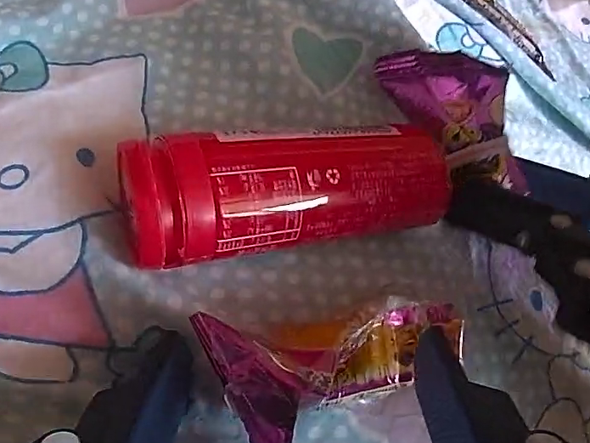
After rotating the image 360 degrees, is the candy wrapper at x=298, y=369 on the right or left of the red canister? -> right
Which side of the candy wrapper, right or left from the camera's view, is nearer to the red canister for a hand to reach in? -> left
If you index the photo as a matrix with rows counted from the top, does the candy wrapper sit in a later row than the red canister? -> yes
